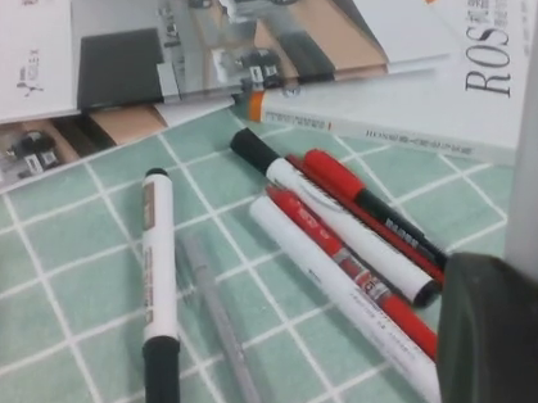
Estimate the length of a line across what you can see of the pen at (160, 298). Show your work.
True size ≈ 1.5 cm
Edge pixels: (144, 298), (176, 298)
Size in pixels = 176 − 144 = 32 px
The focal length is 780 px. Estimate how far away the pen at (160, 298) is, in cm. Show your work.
Depth = focal length × true size ÷ size in pixels = 780 × 1.5 ÷ 32 = 36.6 cm
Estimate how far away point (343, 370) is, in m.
0.359
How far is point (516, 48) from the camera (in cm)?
51.4
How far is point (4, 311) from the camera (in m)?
0.374
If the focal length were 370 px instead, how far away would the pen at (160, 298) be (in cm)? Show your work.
Depth = focal length × true size ÷ size in pixels = 370 × 1.5 ÷ 32 = 17.3 cm
